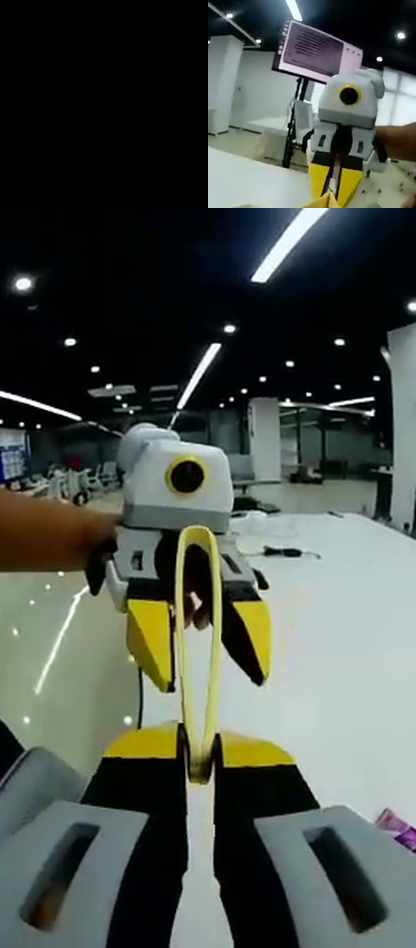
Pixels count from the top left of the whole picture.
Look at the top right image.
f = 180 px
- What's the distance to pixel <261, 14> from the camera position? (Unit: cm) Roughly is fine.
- approximately 344 centimetres
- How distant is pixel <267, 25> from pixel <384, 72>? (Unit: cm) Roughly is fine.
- approximately 336 centimetres
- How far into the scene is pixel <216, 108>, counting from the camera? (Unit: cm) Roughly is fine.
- approximately 391 centimetres
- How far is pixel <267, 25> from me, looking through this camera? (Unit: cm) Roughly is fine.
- approximately 389 centimetres
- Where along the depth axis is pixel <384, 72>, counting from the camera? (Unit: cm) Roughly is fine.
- approximately 487 centimetres
